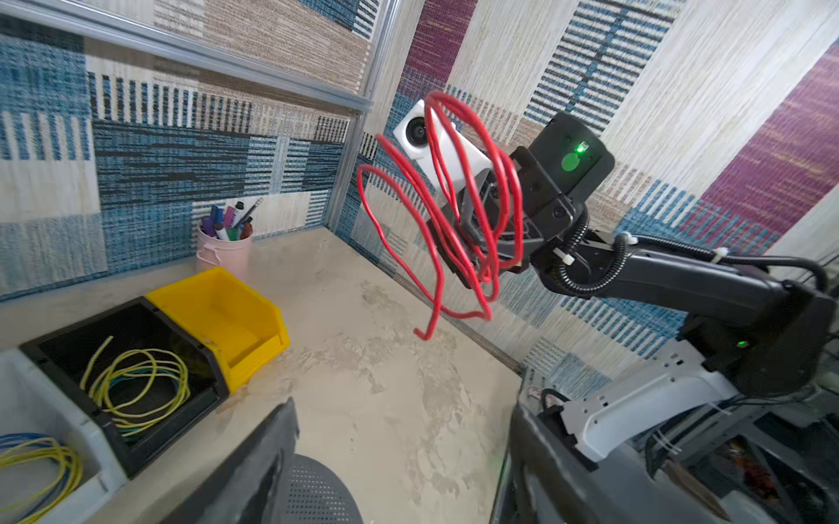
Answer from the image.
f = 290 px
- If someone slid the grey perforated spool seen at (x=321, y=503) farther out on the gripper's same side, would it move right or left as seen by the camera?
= left
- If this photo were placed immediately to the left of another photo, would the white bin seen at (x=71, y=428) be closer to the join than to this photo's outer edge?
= no
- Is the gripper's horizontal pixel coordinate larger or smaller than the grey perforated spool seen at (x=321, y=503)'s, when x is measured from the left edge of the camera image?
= larger
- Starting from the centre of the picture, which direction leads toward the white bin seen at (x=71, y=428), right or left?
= left
